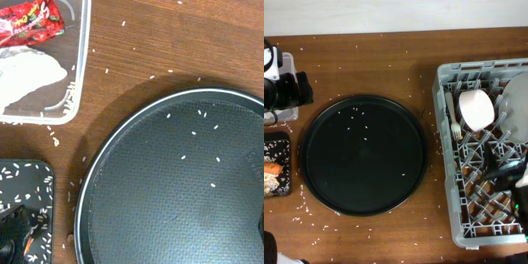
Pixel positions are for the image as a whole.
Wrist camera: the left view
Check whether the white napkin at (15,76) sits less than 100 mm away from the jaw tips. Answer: no
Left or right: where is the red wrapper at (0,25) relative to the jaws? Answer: The answer is left.
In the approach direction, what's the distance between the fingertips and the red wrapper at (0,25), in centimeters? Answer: About 23.1 cm along the axis.
